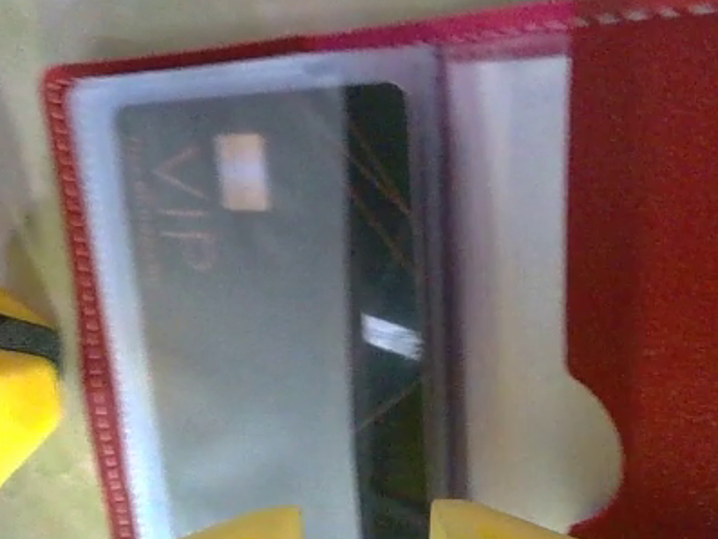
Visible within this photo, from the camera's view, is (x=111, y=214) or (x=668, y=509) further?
(x=111, y=214)

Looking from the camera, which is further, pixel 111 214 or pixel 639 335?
pixel 111 214

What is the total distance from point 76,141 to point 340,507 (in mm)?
80

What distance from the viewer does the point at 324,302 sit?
100 millimetres

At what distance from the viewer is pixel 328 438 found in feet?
0.348

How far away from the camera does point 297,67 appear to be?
0.096m

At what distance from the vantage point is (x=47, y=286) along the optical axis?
0.163m

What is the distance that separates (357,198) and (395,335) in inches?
0.75

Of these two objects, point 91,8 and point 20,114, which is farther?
point 20,114

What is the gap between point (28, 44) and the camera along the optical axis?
14.5 centimetres

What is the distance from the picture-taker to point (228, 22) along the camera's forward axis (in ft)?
0.371

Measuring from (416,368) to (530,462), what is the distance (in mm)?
19

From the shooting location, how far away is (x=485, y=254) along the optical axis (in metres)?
0.087

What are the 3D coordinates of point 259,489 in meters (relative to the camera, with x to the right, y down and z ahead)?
(-0.017, 0.036, 0.117)

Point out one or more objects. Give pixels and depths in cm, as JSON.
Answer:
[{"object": "grey-and-black plastic card marked VIP", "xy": [241, 349], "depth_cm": 11.2}]

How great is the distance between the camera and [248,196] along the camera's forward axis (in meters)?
0.103

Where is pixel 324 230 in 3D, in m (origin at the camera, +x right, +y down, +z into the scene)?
(-0.005, -0.005, 0.097)
